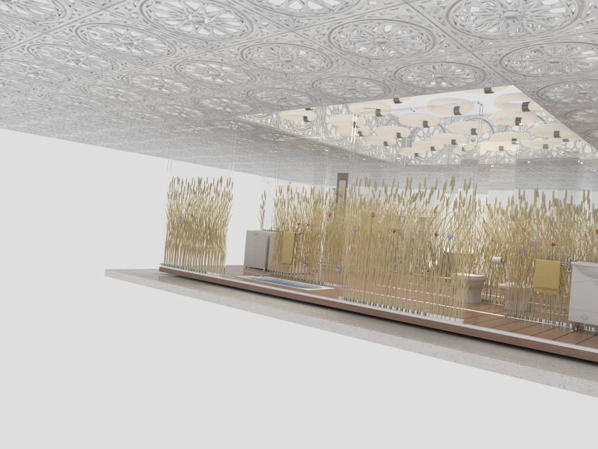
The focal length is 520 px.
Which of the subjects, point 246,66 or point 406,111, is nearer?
point 246,66

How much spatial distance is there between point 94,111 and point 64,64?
3165 mm

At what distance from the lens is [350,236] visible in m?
7.13

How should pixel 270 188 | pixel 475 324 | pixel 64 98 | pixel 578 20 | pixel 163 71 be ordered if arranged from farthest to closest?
pixel 270 188 > pixel 64 98 > pixel 163 71 > pixel 475 324 > pixel 578 20

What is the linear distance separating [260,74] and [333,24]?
190 cm

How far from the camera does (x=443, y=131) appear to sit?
632cm

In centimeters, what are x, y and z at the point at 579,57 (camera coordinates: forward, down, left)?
(491, -159, -266)

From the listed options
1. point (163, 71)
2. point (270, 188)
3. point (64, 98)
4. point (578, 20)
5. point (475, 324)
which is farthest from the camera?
point (270, 188)

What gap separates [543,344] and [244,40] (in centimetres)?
442

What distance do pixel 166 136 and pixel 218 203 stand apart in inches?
151

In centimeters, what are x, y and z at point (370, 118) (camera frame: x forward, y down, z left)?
(703, -143, -97)

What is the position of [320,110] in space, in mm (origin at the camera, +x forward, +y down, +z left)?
(11010, -2415, -466)

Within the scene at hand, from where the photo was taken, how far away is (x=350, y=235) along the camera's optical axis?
713 centimetres

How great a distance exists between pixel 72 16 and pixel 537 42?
4347 mm

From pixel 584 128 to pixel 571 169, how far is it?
51 cm

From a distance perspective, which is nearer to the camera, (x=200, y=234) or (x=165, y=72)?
(x=165, y=72)

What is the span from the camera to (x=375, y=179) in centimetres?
692

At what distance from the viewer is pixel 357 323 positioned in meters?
6.41

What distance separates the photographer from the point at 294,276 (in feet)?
30.9

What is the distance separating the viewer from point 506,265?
8.19 meters

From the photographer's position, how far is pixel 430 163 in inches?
252

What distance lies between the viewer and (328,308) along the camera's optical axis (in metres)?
7.39
